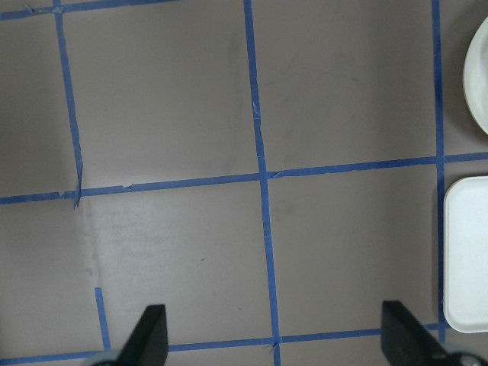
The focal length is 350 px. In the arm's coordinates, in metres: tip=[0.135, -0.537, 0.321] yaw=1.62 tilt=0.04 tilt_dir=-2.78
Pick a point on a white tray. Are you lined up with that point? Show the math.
White tray: at (467, 198)
Spot straight below the gripper: (258, 207)
Offset right in the picture ≈ 0.285 m
Offset up in the picture ≈ 0.006 m
Picture right, in the arm's axes = (cos(yaw), sin(yaw)) = (cos(1.62), sin(1.62)) = (-0.049, 0.999)
Picture up, in the arm's axes = (-sin(yaw), cos(yaw)) = (-0.999, -0.049)
Move = offset right × picture right + offset up × picture up = 0.285 × (-0.049, 0.999) + 0.006 × (-0.999, -0.049) = (-0.020, 0.284) m
Goal = tip + move = (0.135, -0.537) + (-0.020, 0.284) = (0.115, -0.253) m
Distance to move = √((-0.020)² + 0.284²) = 0.285 m
Lined up (within 0.02 m)? 0.285 ≥ 0.02, so no
